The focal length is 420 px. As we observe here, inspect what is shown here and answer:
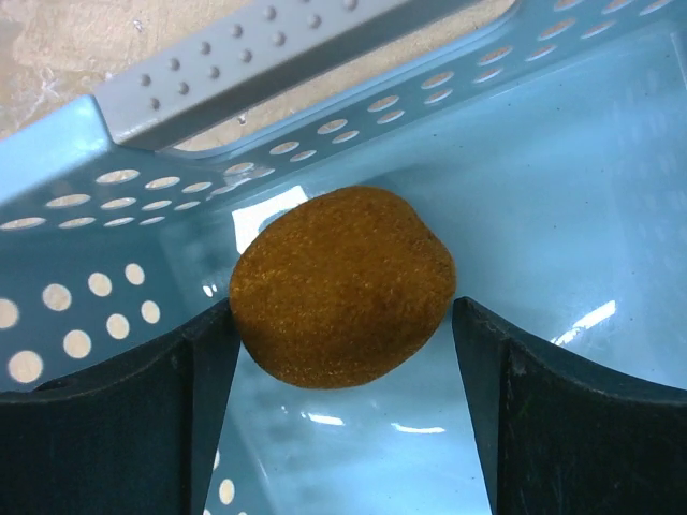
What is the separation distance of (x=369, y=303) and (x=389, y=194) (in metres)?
0.034

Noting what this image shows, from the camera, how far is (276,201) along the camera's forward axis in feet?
0.508

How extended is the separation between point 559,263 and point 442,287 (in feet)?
0.154

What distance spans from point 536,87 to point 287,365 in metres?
0.114

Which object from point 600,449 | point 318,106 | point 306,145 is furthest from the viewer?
point 306,145

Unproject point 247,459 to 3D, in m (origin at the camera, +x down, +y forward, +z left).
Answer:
(0.078, 0.167, 0.041)

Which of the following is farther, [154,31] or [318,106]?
[154,31]

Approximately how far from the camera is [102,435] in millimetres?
66

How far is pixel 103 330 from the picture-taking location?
0.419ft

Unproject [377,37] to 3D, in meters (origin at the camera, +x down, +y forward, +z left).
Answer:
(-0.036, 0.067, -0.004)

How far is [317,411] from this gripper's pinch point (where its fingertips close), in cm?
4.8

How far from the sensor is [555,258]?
0.459 ft

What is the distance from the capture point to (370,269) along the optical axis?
113 millimetres

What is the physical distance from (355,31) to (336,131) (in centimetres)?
5.3

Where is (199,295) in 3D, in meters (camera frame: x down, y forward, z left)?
(0.013, 0.168, 0.060)

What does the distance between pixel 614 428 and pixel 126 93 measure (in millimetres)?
93

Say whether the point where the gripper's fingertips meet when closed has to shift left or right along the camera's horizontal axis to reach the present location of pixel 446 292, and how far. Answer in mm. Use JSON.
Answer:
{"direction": "right", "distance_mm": 29}

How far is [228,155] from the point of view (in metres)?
0.105

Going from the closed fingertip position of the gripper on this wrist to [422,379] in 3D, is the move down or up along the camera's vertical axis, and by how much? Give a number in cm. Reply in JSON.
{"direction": "down", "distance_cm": 2.7}

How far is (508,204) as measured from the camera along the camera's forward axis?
140 mm

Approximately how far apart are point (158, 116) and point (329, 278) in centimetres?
5.7

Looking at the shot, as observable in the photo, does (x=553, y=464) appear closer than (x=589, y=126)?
Yes

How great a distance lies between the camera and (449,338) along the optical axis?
5.99 inches

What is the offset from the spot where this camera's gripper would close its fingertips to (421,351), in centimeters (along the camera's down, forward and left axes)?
(1.6, 0.5, -2.7)

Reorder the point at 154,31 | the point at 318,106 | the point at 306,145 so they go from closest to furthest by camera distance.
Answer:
1. the point at 318,106
2. the point at 306,145
3. the point at 154,31

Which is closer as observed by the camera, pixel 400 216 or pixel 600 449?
pixel 600 449

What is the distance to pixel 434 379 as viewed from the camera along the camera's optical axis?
156mm
